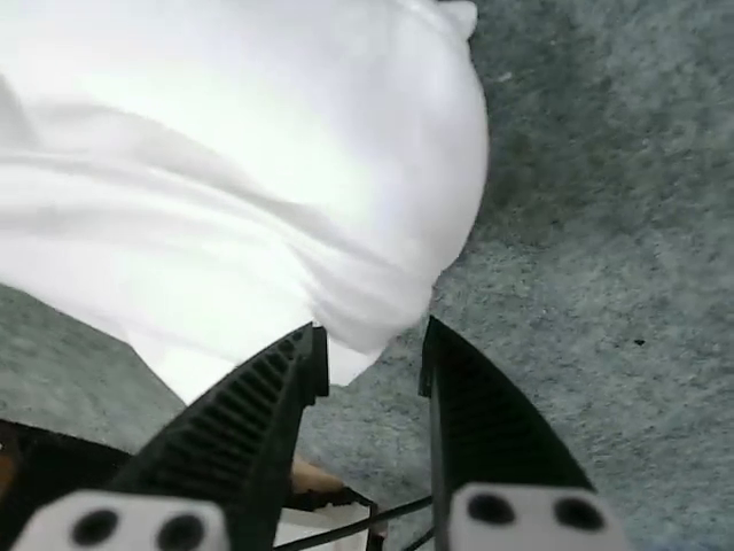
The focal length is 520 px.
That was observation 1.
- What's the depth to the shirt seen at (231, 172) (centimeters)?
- 13.6 cm
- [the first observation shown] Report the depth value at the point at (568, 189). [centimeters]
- 13.3 cm
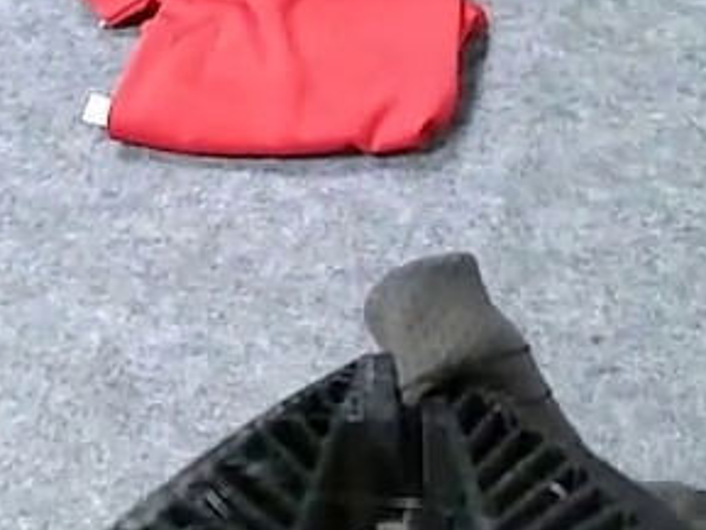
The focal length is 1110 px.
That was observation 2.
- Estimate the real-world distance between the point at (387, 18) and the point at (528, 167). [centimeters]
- 11.9 cm
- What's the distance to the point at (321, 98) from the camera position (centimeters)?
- 54.1 cm
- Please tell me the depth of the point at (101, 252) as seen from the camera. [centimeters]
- 52.1 cm
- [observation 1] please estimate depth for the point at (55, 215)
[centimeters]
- 15.1 cm
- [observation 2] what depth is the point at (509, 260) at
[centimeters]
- 47.2 cm
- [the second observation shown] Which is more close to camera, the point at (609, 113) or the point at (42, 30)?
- the point at (609, 113)
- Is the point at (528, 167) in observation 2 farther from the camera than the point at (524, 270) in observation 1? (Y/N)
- Y
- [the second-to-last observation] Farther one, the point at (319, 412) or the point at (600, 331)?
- the point at (319, 412)
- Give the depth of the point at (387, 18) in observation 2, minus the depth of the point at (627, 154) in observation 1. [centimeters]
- 43.4 cm
